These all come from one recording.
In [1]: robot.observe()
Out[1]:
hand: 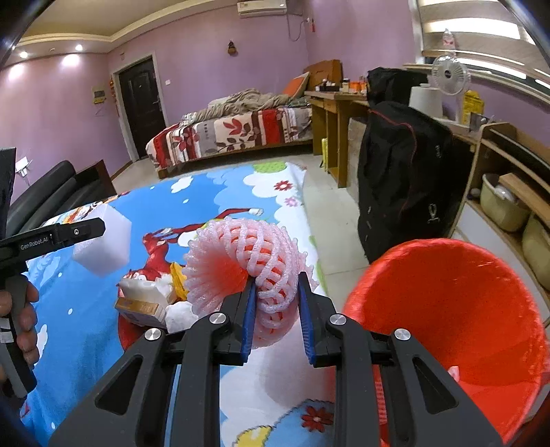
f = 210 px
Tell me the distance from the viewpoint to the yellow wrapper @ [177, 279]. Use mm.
212
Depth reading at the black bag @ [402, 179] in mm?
602
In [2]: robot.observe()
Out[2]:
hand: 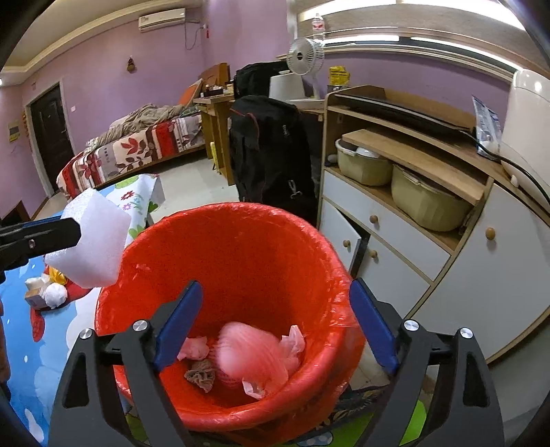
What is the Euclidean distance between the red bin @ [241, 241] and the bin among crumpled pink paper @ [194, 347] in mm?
190
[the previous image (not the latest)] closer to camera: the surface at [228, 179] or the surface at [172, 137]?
surface at [228, 179]
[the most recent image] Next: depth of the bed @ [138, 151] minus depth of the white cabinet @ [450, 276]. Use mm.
1440
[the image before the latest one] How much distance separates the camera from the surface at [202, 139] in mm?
2037
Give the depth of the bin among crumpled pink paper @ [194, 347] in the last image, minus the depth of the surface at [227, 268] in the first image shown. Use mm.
147
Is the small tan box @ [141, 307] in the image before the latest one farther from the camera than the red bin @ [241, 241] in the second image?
No
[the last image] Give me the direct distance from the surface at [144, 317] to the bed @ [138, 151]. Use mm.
2235
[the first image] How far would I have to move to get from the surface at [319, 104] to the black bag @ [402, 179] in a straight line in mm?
1297
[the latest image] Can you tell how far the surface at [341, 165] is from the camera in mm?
601
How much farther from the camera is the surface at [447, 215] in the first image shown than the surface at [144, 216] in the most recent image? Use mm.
154
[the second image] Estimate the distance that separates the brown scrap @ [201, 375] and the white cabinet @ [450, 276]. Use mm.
529
